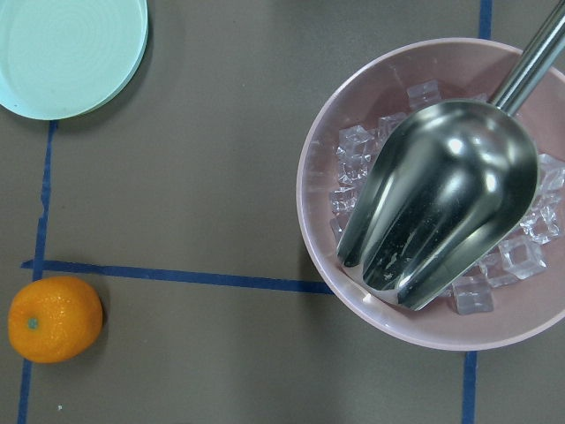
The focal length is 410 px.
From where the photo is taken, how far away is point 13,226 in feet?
1.325

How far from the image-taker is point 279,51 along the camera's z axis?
381mm

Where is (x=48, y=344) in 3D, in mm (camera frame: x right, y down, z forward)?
(-193, 110, 334)

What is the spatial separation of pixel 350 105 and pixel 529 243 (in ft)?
0.535

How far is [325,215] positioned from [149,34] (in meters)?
0.255

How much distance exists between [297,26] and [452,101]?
185 millimetres

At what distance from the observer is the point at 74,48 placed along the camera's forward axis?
1.331 ft

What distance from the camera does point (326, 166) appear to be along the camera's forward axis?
31.5 cm

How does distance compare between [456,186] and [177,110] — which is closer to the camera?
[456,186]

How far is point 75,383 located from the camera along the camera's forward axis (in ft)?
1.258

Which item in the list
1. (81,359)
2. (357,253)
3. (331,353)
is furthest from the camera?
(81,359)

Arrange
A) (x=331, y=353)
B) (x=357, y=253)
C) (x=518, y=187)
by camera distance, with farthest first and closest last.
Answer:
(x=331, y=353)
(x=357, y=253)
(x=518, y=187)

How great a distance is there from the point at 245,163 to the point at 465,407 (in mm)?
281

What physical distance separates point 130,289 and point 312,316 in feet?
0.566

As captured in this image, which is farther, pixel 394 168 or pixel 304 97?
pixel 304 97

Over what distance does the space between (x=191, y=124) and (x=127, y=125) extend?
0.064 meters

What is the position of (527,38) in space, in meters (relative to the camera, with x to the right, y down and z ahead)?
(0.212, -0.150, 0.353)

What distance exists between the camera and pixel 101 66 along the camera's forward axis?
0.400m

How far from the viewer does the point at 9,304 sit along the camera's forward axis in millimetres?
398

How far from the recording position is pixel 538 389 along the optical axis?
33.3 centimetres

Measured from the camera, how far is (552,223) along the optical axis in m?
0.294

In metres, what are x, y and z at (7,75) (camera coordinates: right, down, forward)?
(-0.279, -0.137, 0.411)
